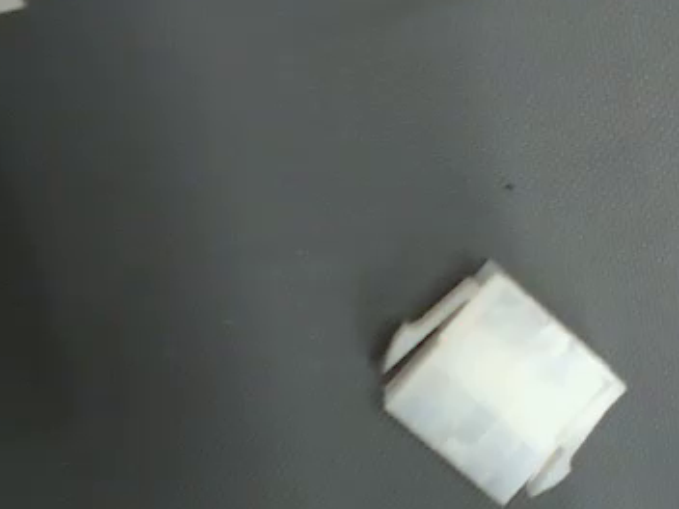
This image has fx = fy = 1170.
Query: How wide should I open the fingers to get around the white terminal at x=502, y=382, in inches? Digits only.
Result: 1.1
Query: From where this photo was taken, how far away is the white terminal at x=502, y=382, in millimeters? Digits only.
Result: 161
